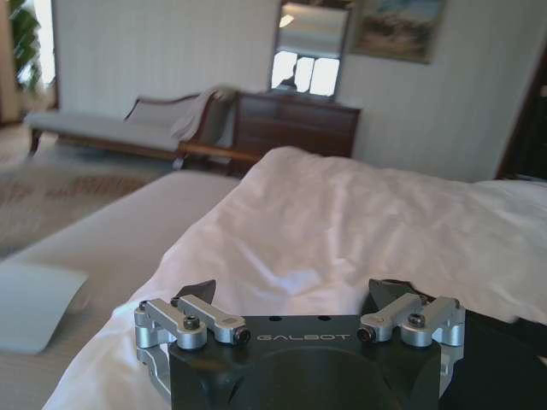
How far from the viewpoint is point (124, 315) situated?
37.8 cm

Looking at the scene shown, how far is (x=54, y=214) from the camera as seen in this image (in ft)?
6.692

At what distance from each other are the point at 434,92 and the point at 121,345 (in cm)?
374.6

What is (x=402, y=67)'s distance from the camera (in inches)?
130.70

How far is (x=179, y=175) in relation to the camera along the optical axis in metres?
1.633

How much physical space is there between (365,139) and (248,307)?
3416 millimetres

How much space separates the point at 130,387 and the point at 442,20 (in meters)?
3.878

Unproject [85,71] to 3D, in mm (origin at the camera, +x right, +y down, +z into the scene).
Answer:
(-2073, -1524, 3669)

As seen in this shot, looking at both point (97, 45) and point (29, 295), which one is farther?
point (97, 45)

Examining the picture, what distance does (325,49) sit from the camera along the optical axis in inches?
130.67

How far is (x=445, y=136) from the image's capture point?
347.2 centimetres

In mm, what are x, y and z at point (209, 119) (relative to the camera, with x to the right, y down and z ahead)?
(-588, -823, 3050)

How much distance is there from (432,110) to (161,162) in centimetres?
286.0

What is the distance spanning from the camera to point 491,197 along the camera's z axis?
4.210 feet

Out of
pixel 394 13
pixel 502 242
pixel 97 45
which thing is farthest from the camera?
pixel 97 45

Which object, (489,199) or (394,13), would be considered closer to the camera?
(489,199)

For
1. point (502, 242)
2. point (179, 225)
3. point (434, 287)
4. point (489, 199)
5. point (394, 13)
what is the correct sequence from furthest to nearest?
1. point (394, 13)
2. point (489, 199)
3. point (179, 225)
4. point (502, 242)
5. point (434, 287)

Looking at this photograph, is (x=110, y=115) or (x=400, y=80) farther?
(x=110, y=115)

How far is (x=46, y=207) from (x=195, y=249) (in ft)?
6.901

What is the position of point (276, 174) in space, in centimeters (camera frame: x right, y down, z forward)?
(0.6, -11.6, 111.1)

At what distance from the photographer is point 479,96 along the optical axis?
3.320m

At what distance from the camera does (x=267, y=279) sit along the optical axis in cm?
50.1

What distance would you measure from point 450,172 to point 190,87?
115.35 inches
